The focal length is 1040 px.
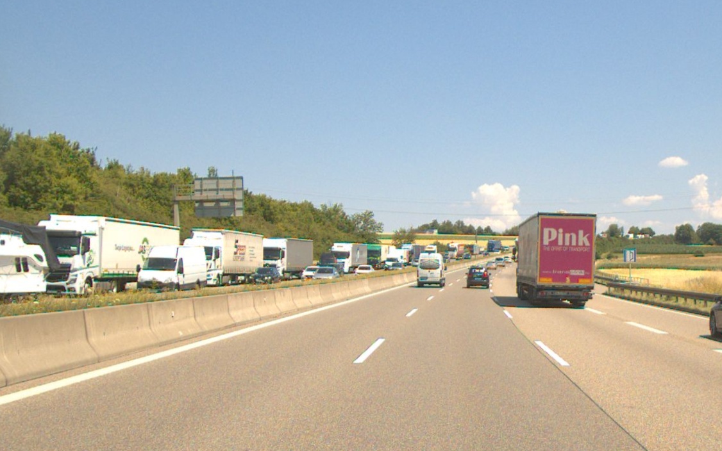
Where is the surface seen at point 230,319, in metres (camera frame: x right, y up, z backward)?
(-3.37, -2.33, -27.37)

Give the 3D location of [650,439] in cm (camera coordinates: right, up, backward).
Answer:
(273, -192, -950)

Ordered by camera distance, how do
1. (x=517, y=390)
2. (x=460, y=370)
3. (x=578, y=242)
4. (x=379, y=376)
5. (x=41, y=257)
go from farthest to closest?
(x=578, y=242) → (x=41, y=257) → (x=460, y=370) → (x=379, y=376) → (x=517, y=390)

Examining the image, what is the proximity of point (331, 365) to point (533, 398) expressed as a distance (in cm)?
491

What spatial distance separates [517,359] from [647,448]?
935 cm

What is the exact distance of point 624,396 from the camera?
42.1 feet

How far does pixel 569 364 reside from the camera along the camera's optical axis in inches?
690

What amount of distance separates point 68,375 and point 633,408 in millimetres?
8172

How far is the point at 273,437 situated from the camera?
376 inches

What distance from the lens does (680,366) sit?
17.3 meters

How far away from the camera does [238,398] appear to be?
12.6 metres

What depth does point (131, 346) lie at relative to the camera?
748 inches

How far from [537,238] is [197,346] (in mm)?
25426

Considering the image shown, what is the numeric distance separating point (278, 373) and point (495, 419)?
18.0ft

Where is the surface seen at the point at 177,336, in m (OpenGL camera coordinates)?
(-3.81, -2.21, -22.12)

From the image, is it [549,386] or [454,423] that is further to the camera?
[549,386]

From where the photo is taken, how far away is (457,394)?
13219 millimetres

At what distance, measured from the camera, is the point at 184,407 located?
11.8 m

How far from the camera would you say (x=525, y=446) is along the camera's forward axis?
9.18 m

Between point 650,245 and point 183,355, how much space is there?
54.6 metres

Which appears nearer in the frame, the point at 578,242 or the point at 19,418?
the point at 19,418

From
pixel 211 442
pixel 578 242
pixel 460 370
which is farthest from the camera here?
pixel 578 242

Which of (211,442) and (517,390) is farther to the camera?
(517,390)
